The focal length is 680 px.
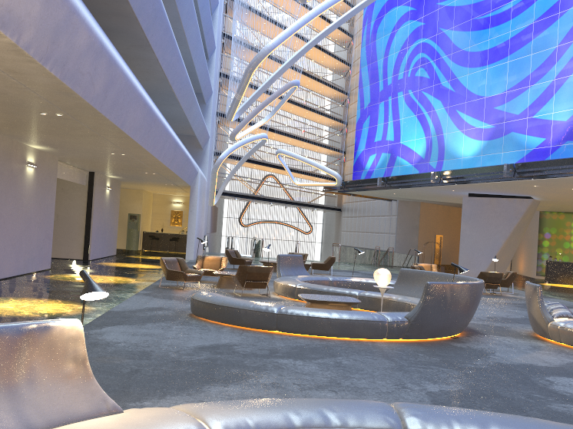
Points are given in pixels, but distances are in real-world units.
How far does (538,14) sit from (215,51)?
1821cm

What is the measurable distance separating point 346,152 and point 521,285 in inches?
1264

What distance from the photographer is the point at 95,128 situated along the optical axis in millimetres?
13618

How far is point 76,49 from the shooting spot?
353 inches

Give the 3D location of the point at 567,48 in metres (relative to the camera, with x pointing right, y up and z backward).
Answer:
(10.44, 6.17, -25.84)

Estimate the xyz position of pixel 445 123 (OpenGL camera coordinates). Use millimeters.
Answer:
(7579, 4335, -32957)

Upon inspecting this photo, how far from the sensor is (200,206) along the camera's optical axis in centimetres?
3447

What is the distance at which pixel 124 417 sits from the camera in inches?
164

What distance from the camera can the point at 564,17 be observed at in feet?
85.7

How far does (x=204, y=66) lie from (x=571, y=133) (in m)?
16.3

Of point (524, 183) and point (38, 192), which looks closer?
point (38, 192)

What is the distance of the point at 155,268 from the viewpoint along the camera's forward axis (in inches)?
943

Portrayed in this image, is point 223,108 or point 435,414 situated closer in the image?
point 435,414

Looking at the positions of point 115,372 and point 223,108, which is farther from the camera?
point 223,108

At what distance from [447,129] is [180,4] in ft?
51.4

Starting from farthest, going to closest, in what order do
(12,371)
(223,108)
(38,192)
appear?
(223,108)
(38,192)
(12,371)

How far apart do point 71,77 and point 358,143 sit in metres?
33.1

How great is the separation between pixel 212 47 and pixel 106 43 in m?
28.6

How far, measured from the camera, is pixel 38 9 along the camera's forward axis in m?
7.29

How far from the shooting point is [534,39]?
2752 centimetres

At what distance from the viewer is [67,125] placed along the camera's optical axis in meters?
13.4

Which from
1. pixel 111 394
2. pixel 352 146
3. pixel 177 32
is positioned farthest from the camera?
pixel 352 146

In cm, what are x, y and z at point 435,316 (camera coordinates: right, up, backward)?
(239, -165, -1106)
